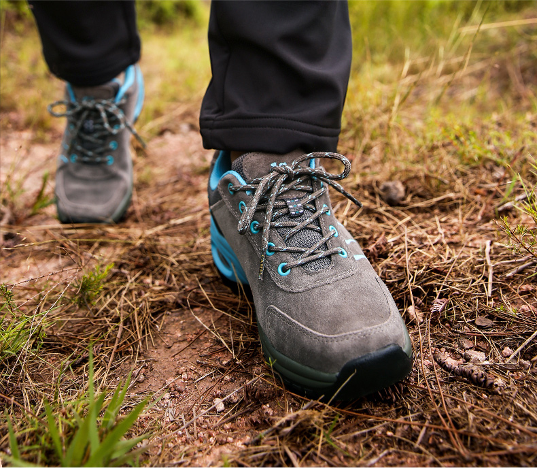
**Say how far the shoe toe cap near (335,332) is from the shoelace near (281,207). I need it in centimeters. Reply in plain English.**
Just about 11.4cm.

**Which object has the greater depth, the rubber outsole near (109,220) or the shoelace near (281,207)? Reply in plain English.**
The rubber outsole is the farther one.

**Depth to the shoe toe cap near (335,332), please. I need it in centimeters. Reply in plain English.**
Roughly 37.3cm.

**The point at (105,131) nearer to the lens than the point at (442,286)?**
No

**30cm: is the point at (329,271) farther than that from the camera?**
Yes

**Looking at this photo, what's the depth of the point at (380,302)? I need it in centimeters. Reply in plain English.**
38.8cm, roughly.

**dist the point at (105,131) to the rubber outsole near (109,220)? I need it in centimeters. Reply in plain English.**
It comes to 10.7cm.

